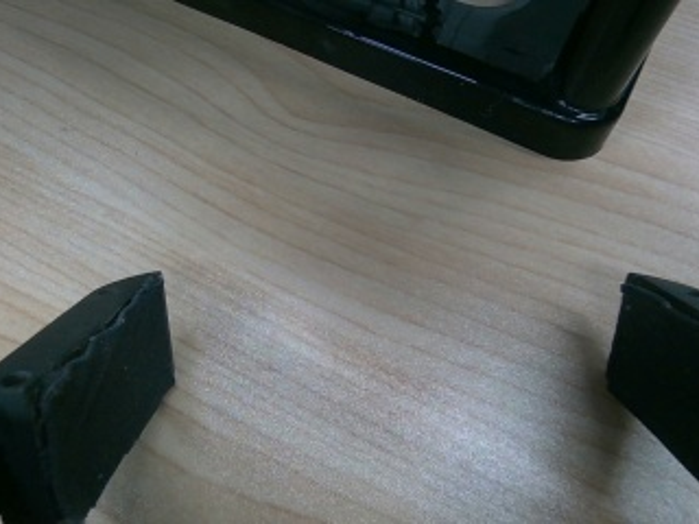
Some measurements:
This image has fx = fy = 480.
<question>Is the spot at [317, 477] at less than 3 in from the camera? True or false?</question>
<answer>false</answer>
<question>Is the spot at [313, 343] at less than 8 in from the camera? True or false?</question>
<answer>true</answer>
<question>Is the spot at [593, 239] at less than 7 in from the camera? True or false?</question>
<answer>true</answer>
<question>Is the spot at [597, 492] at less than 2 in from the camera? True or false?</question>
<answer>false</answer>
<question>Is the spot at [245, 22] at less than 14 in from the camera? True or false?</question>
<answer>true</answer>
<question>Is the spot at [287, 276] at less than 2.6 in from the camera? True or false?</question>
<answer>false</answer>
